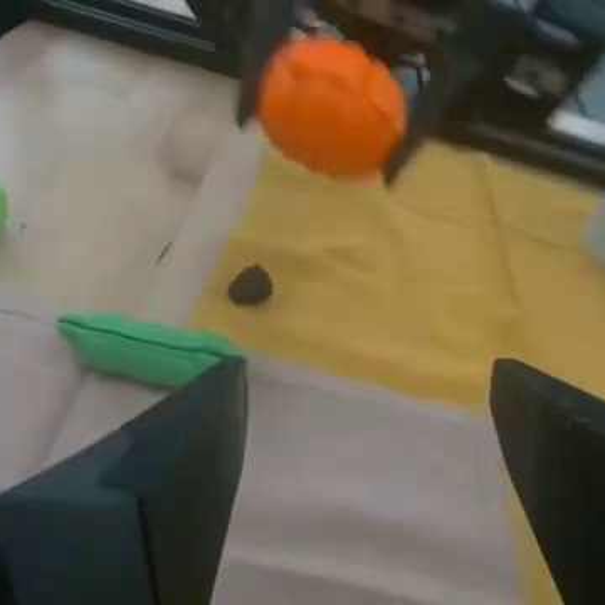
In this image, the small dark ball located at (x=251, y=286) sits on the gripper's left.
